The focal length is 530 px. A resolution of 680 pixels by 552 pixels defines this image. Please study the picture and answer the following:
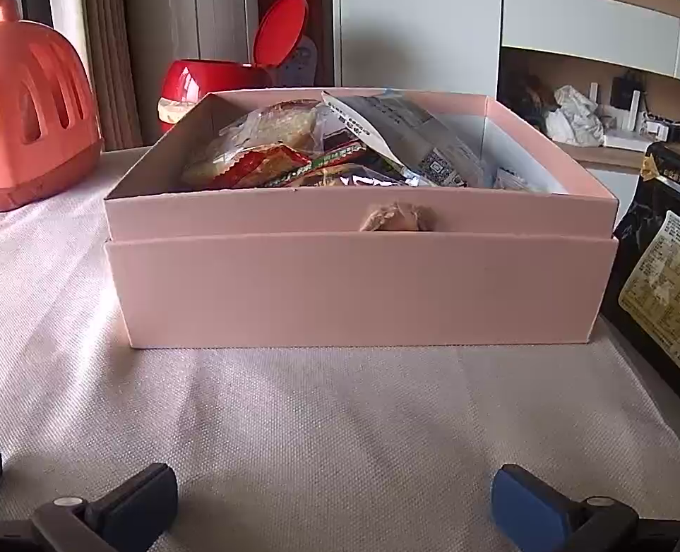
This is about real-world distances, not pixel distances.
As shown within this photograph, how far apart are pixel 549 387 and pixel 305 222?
10.9cm

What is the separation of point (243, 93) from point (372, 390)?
23.3 cm

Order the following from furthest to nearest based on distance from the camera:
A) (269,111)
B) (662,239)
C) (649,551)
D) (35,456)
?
1. (662,239)
2. (269,111)
3. (35,456)
4. (649,551)

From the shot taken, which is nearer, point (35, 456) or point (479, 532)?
point (479, 532)

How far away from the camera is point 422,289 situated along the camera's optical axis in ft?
0.62

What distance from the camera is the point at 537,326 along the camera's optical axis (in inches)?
7.83

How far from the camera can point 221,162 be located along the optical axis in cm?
24.5

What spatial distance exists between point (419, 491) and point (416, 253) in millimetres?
80

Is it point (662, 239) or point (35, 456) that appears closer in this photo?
point (35, 456)

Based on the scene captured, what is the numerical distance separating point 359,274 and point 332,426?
5.4 centimetres

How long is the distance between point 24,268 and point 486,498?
27.9cm

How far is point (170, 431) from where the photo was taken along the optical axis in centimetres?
16.7

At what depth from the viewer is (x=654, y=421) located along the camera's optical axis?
6.58 inches

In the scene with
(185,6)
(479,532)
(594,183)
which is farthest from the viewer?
(185,6)

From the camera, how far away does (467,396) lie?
0.18 meters

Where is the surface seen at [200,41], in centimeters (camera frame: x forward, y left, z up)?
(117.2, 33.3, 58.4)

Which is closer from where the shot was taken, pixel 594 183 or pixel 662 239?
pixel 594 183

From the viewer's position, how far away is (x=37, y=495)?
5.49 inches

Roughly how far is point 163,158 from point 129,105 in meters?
1.08

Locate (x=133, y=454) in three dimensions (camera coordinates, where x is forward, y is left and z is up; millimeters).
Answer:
(157, 69, -58)

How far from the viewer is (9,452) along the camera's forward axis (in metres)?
0.15

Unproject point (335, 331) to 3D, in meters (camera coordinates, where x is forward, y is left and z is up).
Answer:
(0.201, 0.002, -0.021)

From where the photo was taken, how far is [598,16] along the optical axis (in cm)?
123.9
